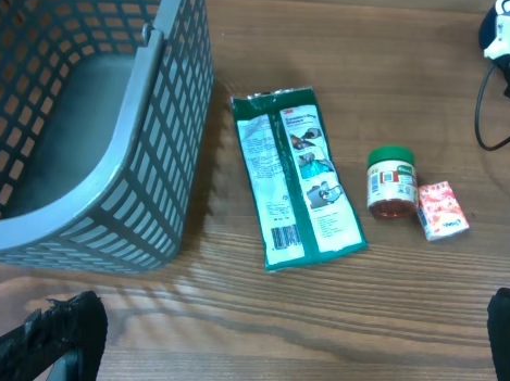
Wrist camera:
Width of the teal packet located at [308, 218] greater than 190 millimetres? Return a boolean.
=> false
